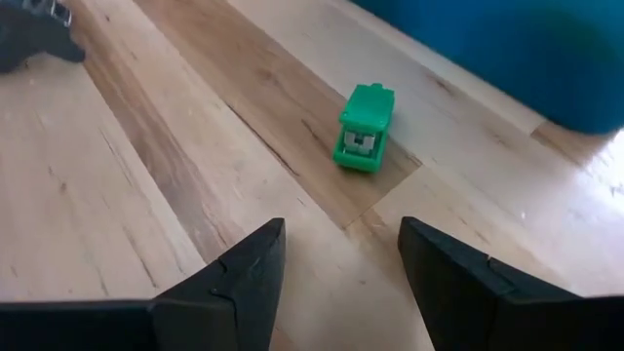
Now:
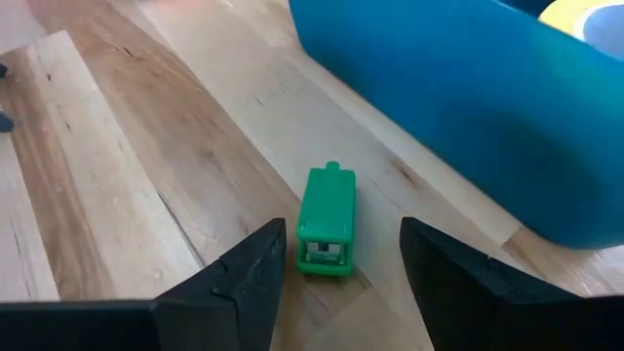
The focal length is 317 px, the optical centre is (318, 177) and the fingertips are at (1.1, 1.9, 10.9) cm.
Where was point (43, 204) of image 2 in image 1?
[125, 116]
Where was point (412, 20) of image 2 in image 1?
out of view
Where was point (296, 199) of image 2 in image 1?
[344, 100]
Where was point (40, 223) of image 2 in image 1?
[126, 130]
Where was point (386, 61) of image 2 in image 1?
out of view
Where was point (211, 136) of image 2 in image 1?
[266, 61]
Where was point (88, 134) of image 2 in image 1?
[153, 61]
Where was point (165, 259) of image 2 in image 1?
[242, 153]
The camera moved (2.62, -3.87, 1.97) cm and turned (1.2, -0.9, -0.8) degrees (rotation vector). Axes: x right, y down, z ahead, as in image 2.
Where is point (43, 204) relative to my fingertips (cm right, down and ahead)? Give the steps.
Same point in image 1: (125, 116)
Lens distortion: small
Without the rotation = (125, 116) rotated by (-1.2, 0.9, 0.8) degrees = (133, 121)
Shift in x = 133 - 43 = 90 px
Pixels from centre = 133 - 318 = -185 px
Depth = (focal length × move right - pixels from centre × move ahead) / shift = (317 × 2.62 - (-185) × 1.97) / 90 = (830.54 - (-364.45)) / 90 = 1194.99 / 90 = 13.3 cm
Right of the camera ≈ -11.7 cm
Down from the camera ≈ 1.2 cm
Offset = (right, down, depth) - fingertips = (-11.7, 1.2, 13.3) - (1.1, 1.9, 10.9) = (-12.8, -0.7, 2.4) cm
Between the fingers? no
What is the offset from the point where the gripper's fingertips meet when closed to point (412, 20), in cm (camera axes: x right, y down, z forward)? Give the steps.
Same point in image 1: out of view, so can't triangulate
Estimated depth ≈ 9.6 cm
Right of the camera = (x - centre x) × depth / focal length = (412 - 318) × 9.6 / 317 = 2.8 cm
Down from the camera = (y - centre y) × depth / focal length = (20 - 177) × 9.6 / 317 = -4.8 cm
Offset = (right, down, depth) - fingertips = (2.8, -4.8, 9.6) - (1.1, 1.9, 10.9) = (1.7, -6.7, -1.3) cm
Between the fingers? no
